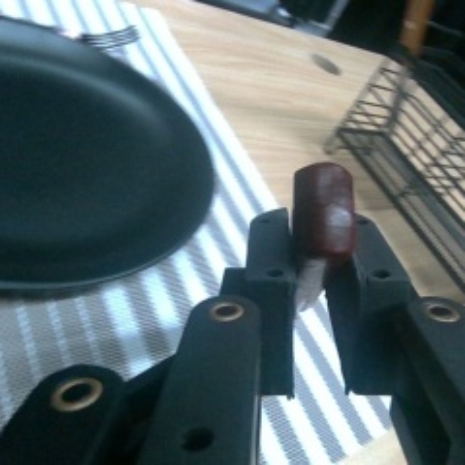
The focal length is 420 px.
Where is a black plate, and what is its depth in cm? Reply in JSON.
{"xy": [37, 181], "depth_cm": 23.1}
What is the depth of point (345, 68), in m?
0.616
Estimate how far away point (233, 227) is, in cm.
29.2
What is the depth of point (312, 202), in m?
0.084
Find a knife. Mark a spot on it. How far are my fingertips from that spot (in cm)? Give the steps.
Where the fingertips would meet: at (305, 260), depth ~ 11.4 cm
Knife: at (322, 198), depth ~ 8.4 cm
Ahead = object depth - fingertip depth = 8.4 - 11.4 = -3.0 cm
Right of the fingertips ~ 0.1 cm
Down from the fingertips ~ -1.4 cm
Straight-line distance = sqrt(ahead**2 + right**2 + down**2) = sqrt((-3.0)**2 + 0.1**2 + (-1.4)**2) = 3.3 cm
